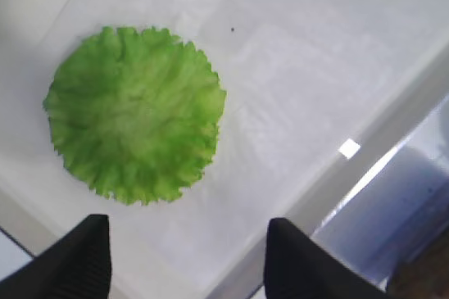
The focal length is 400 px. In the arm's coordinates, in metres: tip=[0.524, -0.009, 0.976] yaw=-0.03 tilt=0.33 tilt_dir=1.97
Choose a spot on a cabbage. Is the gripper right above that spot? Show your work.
Cabbage: at (134, 101)
Going straight down, the gripper lands at: (222, 172)
Gap right in the picture ≈ -0.057 m
Gap up in the picture ≈ 0.048 m
Picture right, in the arm's axes = (cos(yaw), sin(yaw)) = (cos(-0.03), sin(-0.03)) = (1.000, -0.030)
Picture up, in the arm's axes = (-sin(yaw), cos(yaw)) = (0.030, 1.000)
Move = gap right × picture right + gap up × picture up = -0.057 × (1.000, -0.030) + 0.048 × (0.030, 1.000) = (-0.056, 0.050) m
Target = tip + move = (0.524, -0.009) + (-0.056, 0.050) = (0.468, 0.041) m
Distance to move = √((-0.056)² + 0.050²) = 0.075 m
Lined up (within 0.02 m)? 0.075 ≥ 0.02, so no
